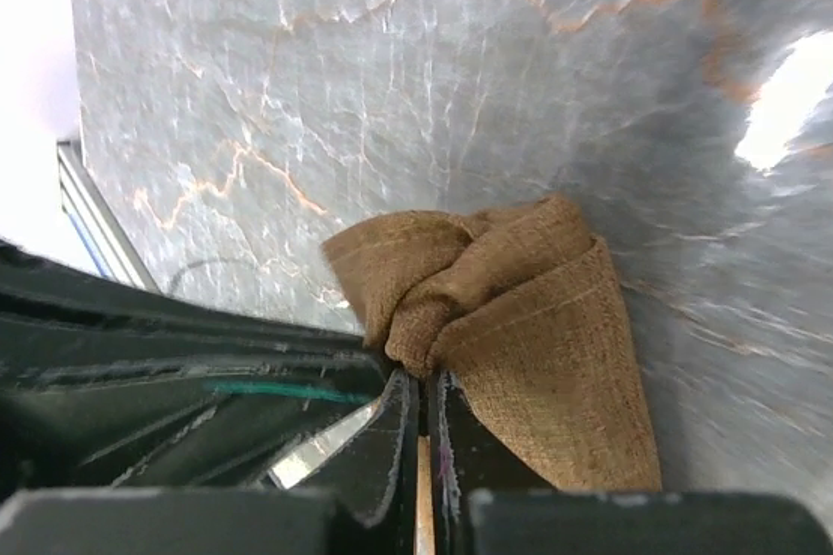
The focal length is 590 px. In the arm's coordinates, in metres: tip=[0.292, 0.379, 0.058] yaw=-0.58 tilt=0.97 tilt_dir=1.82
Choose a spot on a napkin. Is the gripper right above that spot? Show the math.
Napkin: pixel (551, 337)
Going straight down, the gripper lands at: (532, 343)
Offset right in the image ≈ 0.024 m
Offset up in the image ≈ 0.013 m
Image right, in the arm's axes = (cos(yaw), sin(yaw)) = (cos(-0.58), sin(-0.58)) = (0.836, -0.548)
Image up, in the arm's axes = (-sin(yaw), cos(yaw)) = (0.548, 0.836)
Move = offset right × image right + offset up × image up = 0.024 × (0.836, -0.548) + 0.013 × (0.548, 0.836) = (0.027, -0.002) m
Goal = tip + move = (0.292, 0.379) + (0.027, -0.002) = (0.319, 0.377) m
Distance to move = √(0.027² + (-0.002)²) = 0.027 m
Lined up (within 0.02 m)? 0.027 ≥ 0.02, so no
